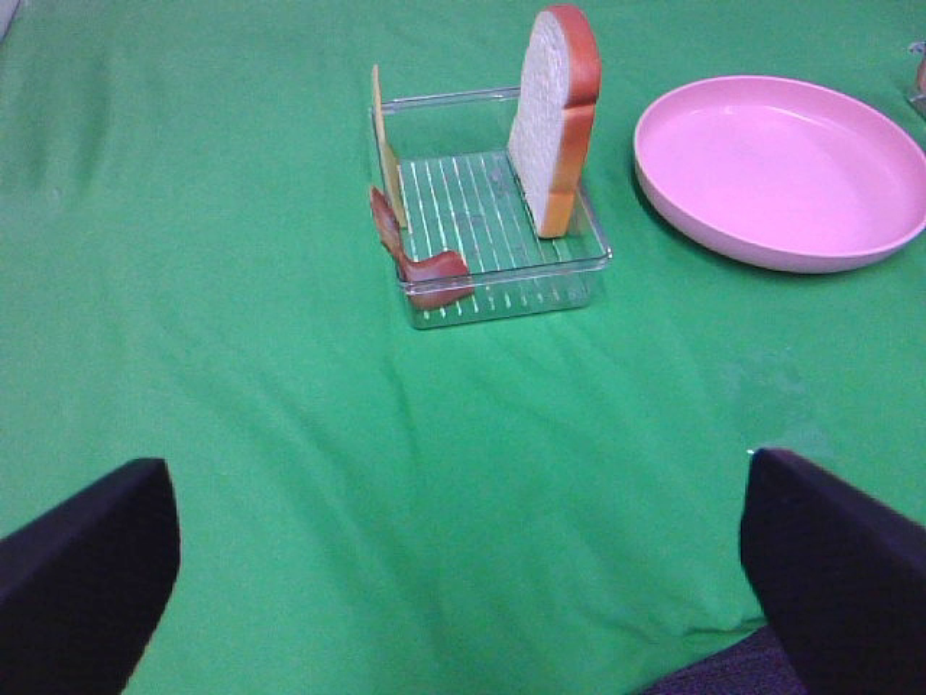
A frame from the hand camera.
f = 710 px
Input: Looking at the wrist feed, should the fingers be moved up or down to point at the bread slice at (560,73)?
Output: up
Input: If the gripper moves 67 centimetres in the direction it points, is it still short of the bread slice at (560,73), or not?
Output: nope
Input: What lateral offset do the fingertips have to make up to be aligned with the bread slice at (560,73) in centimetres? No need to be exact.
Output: right by 7 centimetres
